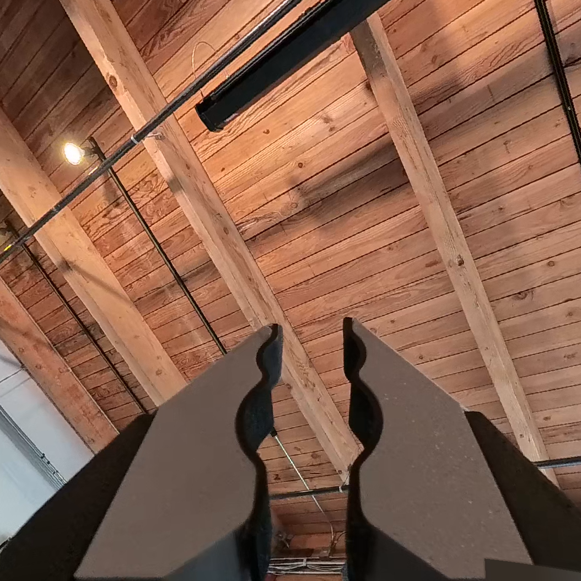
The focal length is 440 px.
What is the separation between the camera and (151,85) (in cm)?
278.8

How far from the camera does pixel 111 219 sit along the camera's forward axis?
337.1 centimetres

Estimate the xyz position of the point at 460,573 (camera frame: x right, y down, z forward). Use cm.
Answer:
(2.4, 4.1, 5.6)

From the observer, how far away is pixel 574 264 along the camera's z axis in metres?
2.18

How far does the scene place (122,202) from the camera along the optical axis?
326.9cm

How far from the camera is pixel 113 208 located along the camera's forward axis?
10.907 feet

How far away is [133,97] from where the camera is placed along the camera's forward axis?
2.62 meters

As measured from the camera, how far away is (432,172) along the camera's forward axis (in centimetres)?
215.6

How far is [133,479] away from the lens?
0.08m

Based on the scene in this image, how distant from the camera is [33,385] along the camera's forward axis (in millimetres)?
4567
